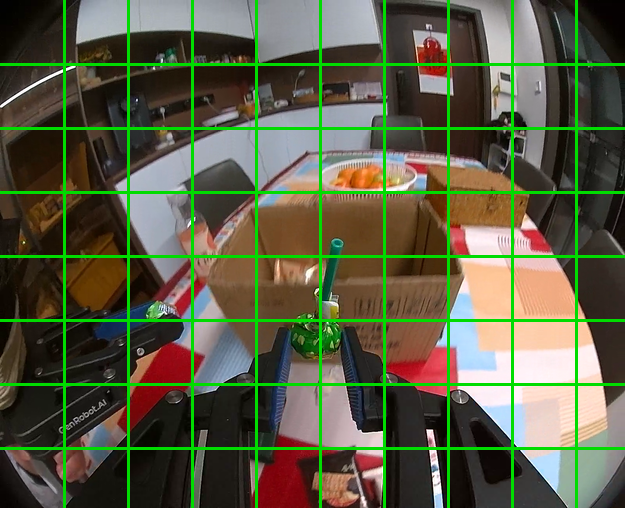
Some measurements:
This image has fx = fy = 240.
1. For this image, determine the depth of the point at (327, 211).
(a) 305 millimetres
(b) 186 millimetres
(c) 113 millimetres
a
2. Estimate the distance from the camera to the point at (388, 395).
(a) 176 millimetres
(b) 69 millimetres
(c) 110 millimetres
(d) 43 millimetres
b
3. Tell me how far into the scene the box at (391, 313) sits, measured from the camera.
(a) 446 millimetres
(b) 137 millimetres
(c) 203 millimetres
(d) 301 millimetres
c
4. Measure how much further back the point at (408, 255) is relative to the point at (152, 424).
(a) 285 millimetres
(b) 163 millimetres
a
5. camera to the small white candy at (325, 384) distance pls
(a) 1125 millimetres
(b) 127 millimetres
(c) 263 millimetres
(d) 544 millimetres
c
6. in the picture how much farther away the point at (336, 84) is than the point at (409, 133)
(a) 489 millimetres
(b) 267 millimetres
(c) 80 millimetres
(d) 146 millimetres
b
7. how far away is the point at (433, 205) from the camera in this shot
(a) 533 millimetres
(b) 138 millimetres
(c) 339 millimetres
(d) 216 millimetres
a
